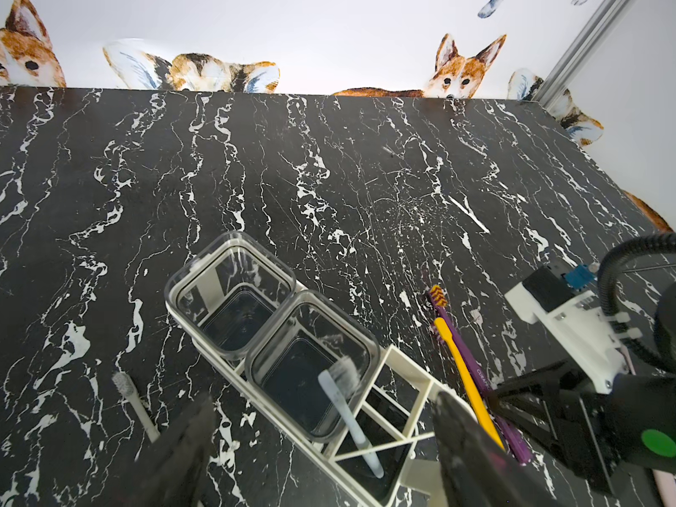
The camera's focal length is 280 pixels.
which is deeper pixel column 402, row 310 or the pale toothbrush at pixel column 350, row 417 pixel column 402, row 310
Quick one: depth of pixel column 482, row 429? 0.079 m
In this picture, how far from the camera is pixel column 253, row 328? 0.297 m
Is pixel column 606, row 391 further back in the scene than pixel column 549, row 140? nope
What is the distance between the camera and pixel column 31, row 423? 0.229 m
